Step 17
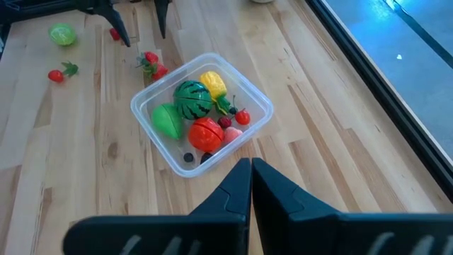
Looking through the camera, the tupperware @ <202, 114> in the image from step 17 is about thirty-seven centimetres away.
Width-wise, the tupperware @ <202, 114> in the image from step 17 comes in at twenty centimetres.
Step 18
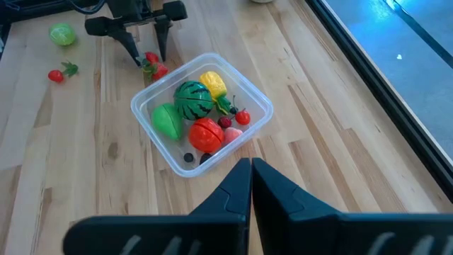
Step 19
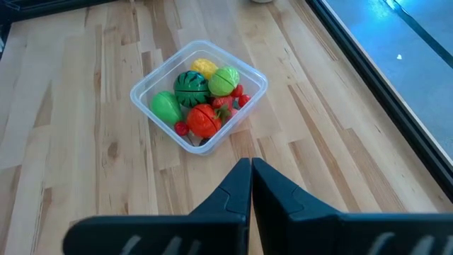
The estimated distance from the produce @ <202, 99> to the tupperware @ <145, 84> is eleven centimetres.
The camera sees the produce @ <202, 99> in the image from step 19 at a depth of thirty-seven centimetres.
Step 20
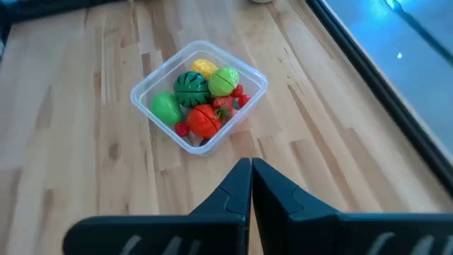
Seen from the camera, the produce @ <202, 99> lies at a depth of thirty-seven centimetres.
